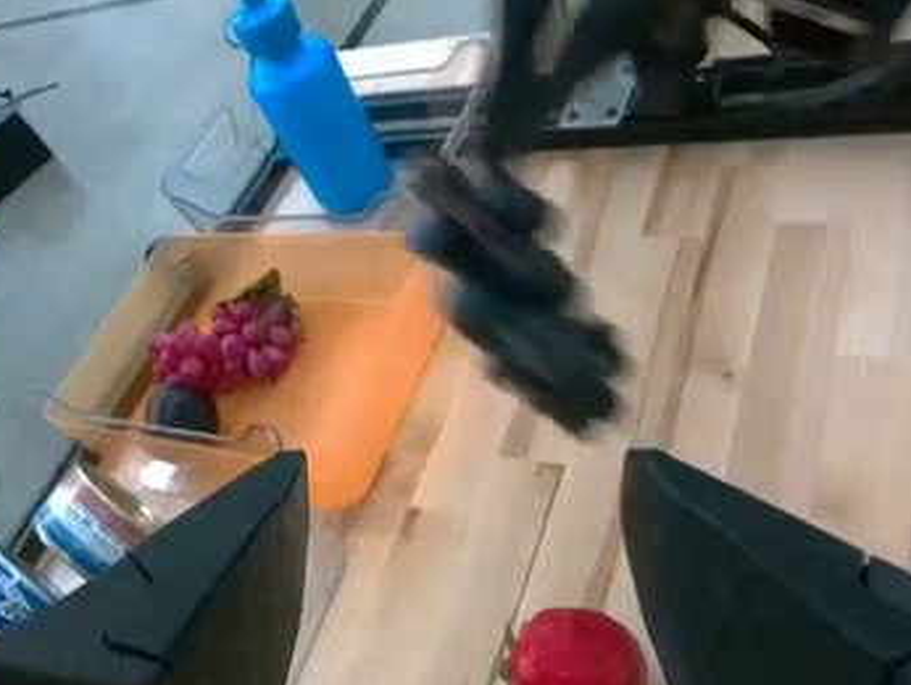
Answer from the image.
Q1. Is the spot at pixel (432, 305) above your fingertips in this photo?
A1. yes

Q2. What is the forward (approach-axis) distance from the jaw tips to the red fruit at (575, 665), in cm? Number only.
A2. 20.0

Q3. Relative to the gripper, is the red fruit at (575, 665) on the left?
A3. no

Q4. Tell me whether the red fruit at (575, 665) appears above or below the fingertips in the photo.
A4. below

